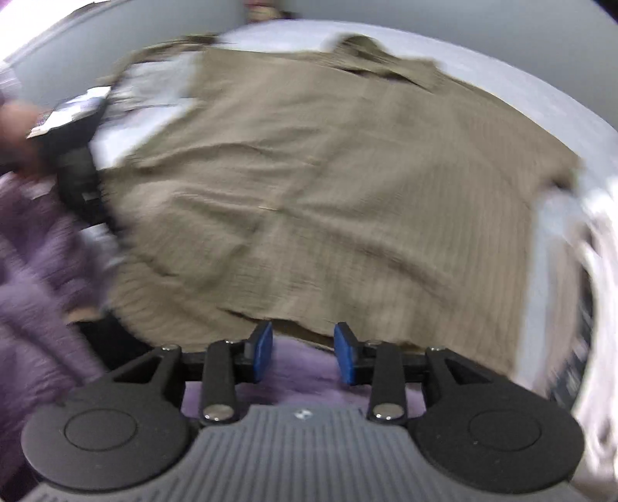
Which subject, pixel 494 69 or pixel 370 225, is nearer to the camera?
pixel 370 225

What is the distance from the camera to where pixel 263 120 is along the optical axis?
1.065 ft

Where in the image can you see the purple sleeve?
(34, 278)

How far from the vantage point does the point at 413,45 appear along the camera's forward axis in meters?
0.45

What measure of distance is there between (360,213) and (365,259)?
46mm

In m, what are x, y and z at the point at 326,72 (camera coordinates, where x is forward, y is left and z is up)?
(0.375, -0.031, 0.303)

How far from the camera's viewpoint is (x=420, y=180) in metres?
0.26

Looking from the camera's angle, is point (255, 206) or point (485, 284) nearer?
point (485, 284)

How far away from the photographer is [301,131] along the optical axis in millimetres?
304

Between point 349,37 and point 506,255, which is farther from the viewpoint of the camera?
point 349,37

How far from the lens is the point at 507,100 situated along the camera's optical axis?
33.3cm

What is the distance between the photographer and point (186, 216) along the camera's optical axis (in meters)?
0.26

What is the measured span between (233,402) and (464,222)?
0.794ft

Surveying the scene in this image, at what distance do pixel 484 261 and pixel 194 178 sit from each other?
0.29 m

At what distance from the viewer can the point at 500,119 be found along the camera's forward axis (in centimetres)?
30.1

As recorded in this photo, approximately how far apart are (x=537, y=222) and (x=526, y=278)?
0.242 feet

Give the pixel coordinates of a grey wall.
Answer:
(483,42)

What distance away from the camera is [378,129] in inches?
11.72

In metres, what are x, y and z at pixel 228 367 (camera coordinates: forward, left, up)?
(0.073, 0.021, -0.026)
